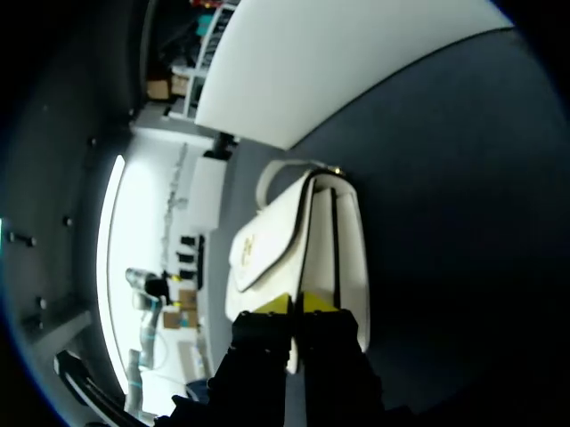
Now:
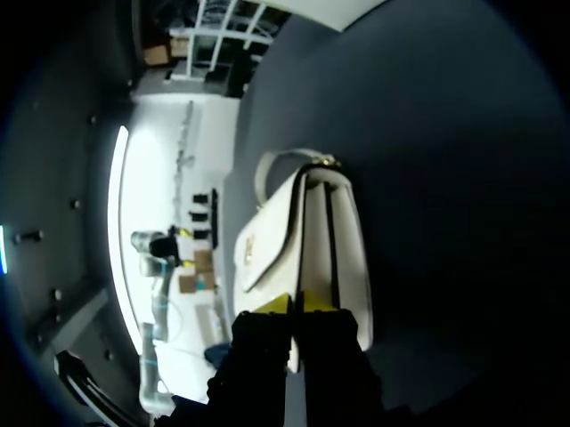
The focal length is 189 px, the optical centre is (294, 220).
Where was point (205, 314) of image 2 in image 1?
[187, 351]
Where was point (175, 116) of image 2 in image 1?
[170, 156]
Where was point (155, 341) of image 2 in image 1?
[141, 367]
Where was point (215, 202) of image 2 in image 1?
[202, 246]
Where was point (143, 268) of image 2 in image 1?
[136, 301]
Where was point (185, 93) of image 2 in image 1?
[181, 133]
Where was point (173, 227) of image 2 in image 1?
[165, 271]
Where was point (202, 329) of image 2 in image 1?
[184, 365]
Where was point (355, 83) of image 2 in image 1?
hidden
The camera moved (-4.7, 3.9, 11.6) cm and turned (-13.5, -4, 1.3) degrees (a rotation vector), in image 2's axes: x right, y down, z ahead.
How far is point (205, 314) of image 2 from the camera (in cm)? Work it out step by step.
In image 1: (187, 351)
Lens distortion: too large to triangulate
Estimated depth ≈ 268.9 cm
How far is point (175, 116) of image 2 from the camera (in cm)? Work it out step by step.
In image 1: (170, 156)
Lens distortion: too large to triangulate
Estimated depth ≈ 238.1 cm
